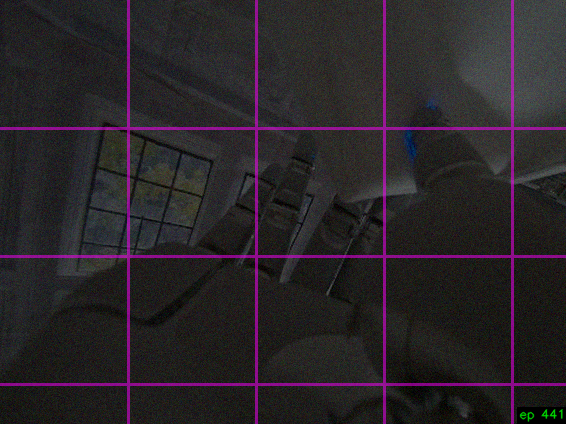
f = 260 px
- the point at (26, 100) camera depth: 415 mm
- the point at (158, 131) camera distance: 470 mm
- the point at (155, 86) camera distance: 448 mm
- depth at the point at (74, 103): 428 mm
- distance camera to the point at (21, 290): 522 mm
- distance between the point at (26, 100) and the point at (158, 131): 156 mm
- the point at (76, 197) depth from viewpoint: 476 mm
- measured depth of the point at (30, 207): 465 mm
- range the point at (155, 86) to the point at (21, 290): 409 mm
